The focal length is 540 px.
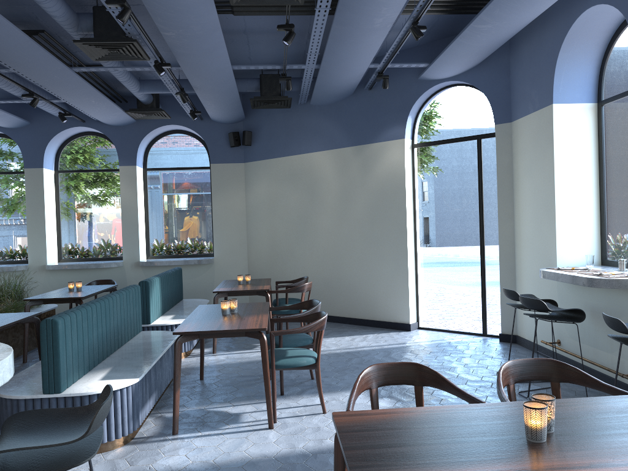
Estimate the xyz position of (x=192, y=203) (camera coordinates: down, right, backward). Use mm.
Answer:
(-601, -2260, -10148)

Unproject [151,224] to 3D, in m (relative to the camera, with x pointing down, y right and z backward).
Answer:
(-0.20, -3.02, -10.10)

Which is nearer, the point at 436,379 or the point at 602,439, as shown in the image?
the point at 602,439

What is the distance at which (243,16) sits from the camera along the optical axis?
6.15 meters

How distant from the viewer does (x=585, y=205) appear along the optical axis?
564 centimetres

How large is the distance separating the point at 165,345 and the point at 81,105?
4.59 metres

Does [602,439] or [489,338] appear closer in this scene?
[602,439]

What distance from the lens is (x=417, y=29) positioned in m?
5.21

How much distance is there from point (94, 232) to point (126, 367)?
21.1 ft

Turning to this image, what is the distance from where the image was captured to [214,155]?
9.67 meters

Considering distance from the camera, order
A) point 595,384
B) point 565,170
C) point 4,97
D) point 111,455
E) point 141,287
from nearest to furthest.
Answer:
point 595,384 < point 111,455 < point 565,170 < point 141,287 < point 4,97

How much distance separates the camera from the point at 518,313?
6556 mm

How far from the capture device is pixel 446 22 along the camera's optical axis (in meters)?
6.55

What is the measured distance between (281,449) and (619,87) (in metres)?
4.60

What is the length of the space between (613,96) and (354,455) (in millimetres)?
5018

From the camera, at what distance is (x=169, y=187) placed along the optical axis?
398 inches

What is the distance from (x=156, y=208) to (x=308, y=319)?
6.28 metres

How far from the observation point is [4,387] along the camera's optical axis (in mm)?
3790

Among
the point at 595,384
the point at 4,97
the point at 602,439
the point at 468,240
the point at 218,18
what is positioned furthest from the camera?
the point at 4,97

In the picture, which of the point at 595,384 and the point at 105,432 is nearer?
the point at 595,384

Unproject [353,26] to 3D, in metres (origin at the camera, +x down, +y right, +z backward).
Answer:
(-1.99, 0.38, -5.17)

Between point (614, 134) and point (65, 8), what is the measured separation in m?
5.47

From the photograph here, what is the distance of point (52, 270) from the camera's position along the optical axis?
950cm
